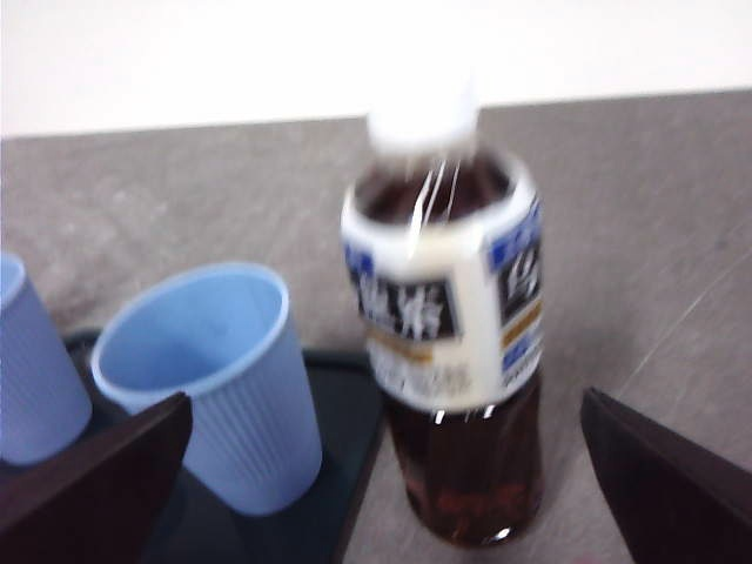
If this photo were printed across a two-page spread, which page would the blue cup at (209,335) be on, right or left?
Left.
From the camera's view, which of right or left makes the statement 'the blue cup lies to the ___ of the bottle at (442,216)' untrue?
Right.
Should the photographer's focus distance for the blue cup be set nearer or farther compared with that for the bottle at (442,216)?
Farther.
If a photographer sorted just the bottle at (442,216) and the blue cup into near and far layers, would the bottle at (442,216) go in the background or the foreground?
The foreground.
Suppose the picture is drawn on a screen starting at its bottom row. Which shows up first, the blue cup or the bottle at (442,216)?
The blue cup.
